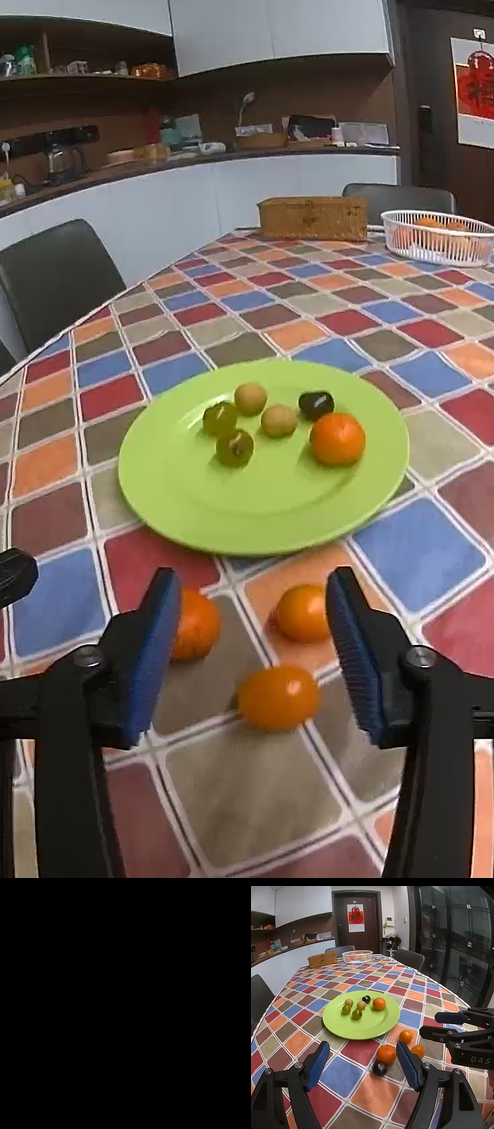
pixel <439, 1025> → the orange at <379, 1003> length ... 19.3 centimeters
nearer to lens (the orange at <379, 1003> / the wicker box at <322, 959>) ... The orange
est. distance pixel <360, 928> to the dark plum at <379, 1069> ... 255.9 centimeters
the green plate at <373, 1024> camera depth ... 29.7 centimeters
